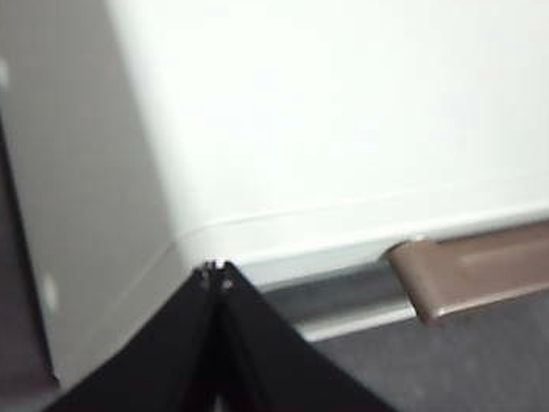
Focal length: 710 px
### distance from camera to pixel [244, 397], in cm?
9.6 centimeters

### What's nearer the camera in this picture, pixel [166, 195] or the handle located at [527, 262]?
pixel [166, 195]

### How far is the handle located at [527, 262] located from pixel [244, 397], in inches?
8.0 inches

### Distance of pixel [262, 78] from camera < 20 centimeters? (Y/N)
N

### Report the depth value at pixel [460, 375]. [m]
0.489 meters

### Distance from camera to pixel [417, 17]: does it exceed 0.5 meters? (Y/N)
N

